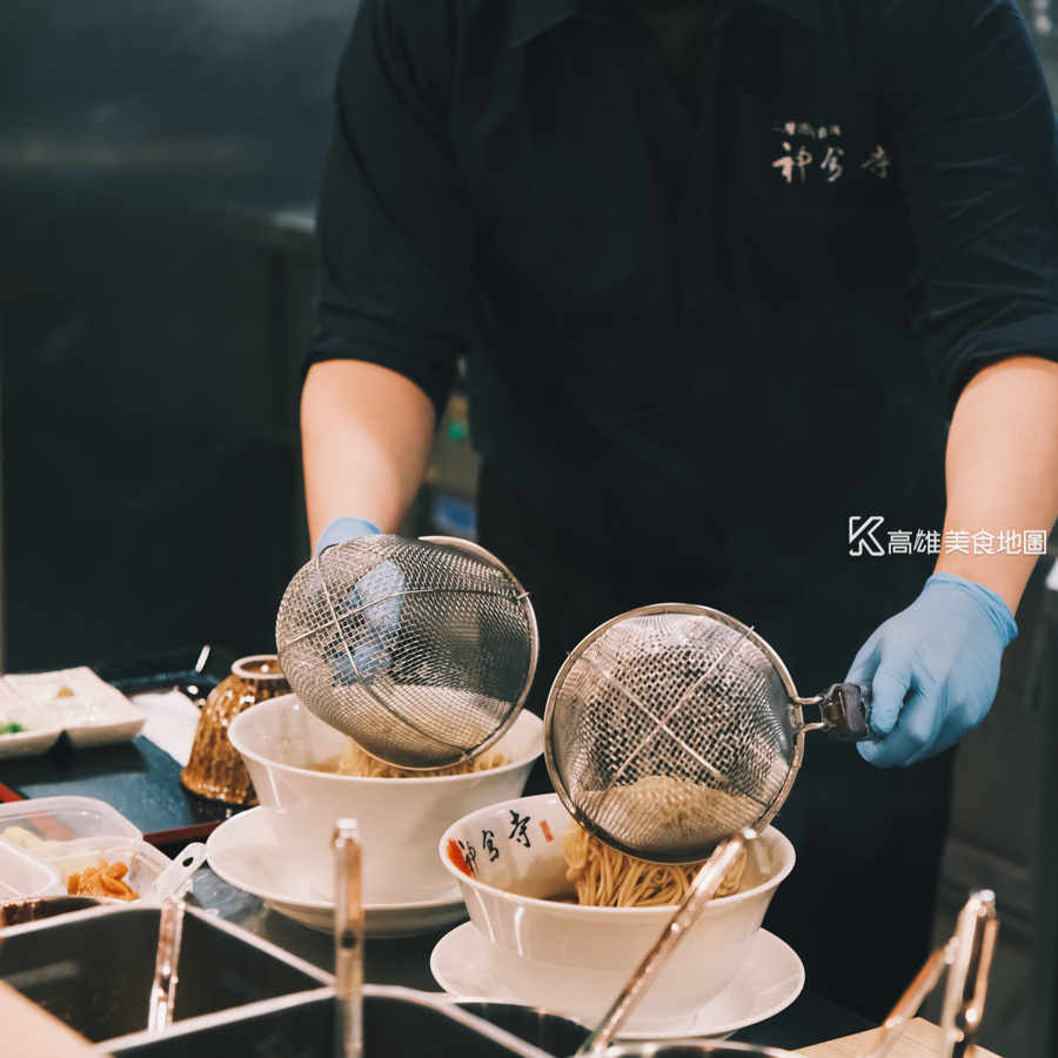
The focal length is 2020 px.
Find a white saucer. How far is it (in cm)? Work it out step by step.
Position in the image: (712, 1020)
Edge pixels: (430, 968), (797, 996)
Size in pixels = sqrt((797 - 430)^2 + (996 - 968)^2) = 368 px
Physical size: about 18.5 cm
Depth = focal length * physical size / size in pixels = 2020 * 18.5 / 368 = 101.5 cm
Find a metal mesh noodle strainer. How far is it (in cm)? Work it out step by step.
Position in the image: (681, 730)
Edge pixels: (544, 751), (862, 700)
Size in pixels = sqrt((862 - 544)^2 + (751 - 700)^2) = 322 px
Physical size: about 16.3 cm
Depth = focal length * physical size / size in pixels = 2020 * 16.3 / 322 = 102.3 cm
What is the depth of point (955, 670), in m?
1.175
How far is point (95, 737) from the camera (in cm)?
139.4
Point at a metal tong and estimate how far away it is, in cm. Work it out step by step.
Position in the image: (171, 933)
Edge pixels: (156, 1030), (187, 846)
Size in pixels = sqrt((187 - 156)^2 + (1030 - 846)^2) = 187 px
Physical size: about 8.4 cm
Depth = focal length * physical size / size in pixels = 2020 * 8.4 / 187 = 90.7 cm
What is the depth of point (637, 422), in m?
1.543
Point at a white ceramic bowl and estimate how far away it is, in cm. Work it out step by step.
Position in the image: (595, 938)
Edge pixels: (447, 868), (743, 959)
Size in pixels = sqrt((743 - 447)^2 + (959 - 868)^2) = 310 px
Physical size: about 14.9 cm
Depth = focal length * physical size / size in pixels = 2020 * 14.9 / 310 = 97.1 cm
